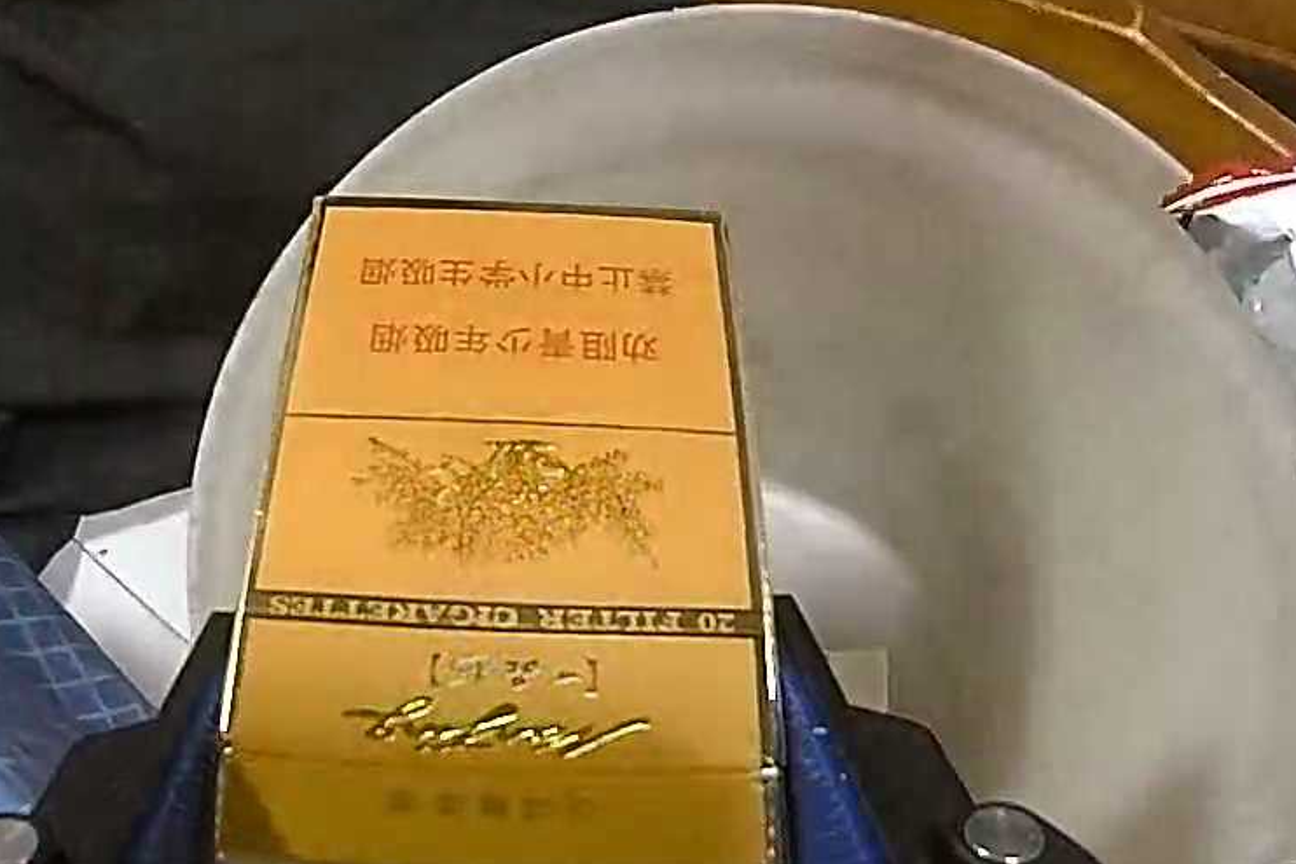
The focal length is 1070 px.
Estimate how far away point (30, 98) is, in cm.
71.5
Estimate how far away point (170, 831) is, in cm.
8.1
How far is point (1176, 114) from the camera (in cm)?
25.0
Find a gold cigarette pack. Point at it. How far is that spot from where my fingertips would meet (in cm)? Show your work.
Where the fingertips would meet: pixel (500, 655), depth ≈ 13.1 cm
Gold cigarette pack: pixel (498, 700), depth ≈ 9.6 cm
Ahead = object depth - fingertip depth = 9.6 - 13.1 = -3.5 cm
Right of the fingertips ≈ 0.0 cm
Down from the fingertips ≈ -0.5 cm
Distance = sqrt(ahead^2 + right^2 + down^2) = sqrt((-3.5)^2 + 0.0^2 + (-0.5)^2) = 3.5 cm
